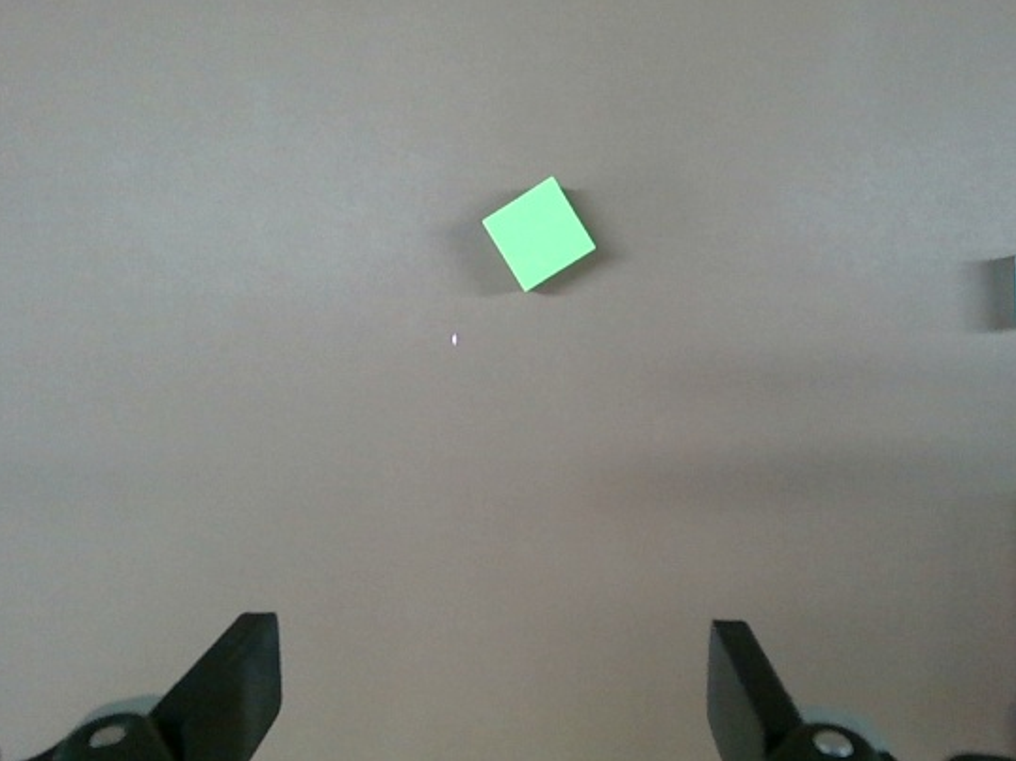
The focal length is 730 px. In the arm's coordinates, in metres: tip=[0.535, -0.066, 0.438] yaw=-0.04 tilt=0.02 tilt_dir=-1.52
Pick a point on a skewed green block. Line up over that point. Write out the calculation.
Skewed green block: at (538, 232)
Where the gripper would land: (528, 399)
Error right in the image ≈ 0.010 m
Error up in the image ≈ 0.130 m
Image right, in the arm's axes = (cos(yaw), sin(yaw)) = (cos(-0.04), sin(-0.04)) = (0.999, -0.040)
Image up, in the arm's axes = (-sin(yaw), cos(yaw)) = (0.040, 0.999)
Move = error right × image right + error up × image up = 0.010 × (0.999, -0.040) + 0.130 × (0.040, 0.999) = (0.015, 0.129) m
New position = tip + move = (0.535, -0.066) + (0.015, 0.129) = (0.550, 0.063) m
Length of the move = √(0.015² + 0.129²) = 0.130 m
Lined up to begin with (within 0.02 m)? 0.130 ≥ 0.02, so no
